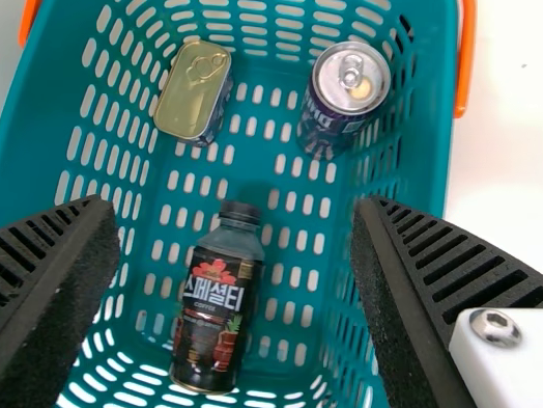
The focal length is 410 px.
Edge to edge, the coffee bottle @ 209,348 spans 6 centimetres.
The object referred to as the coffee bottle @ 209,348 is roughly 16 centimetres long.
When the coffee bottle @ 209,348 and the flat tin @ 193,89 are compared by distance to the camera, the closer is the coffee bottle.
